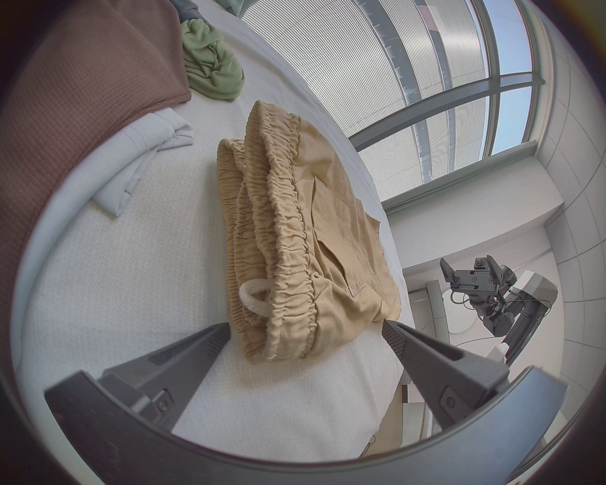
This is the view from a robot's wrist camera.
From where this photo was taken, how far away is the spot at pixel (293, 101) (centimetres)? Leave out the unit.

31.3

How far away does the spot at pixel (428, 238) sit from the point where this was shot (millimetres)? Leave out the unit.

1679

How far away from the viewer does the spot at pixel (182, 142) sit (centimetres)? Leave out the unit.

8.6

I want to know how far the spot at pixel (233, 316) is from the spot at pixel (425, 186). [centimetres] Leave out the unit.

226.5

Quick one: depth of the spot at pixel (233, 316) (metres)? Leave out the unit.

0.085

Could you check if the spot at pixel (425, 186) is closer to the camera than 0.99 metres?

no

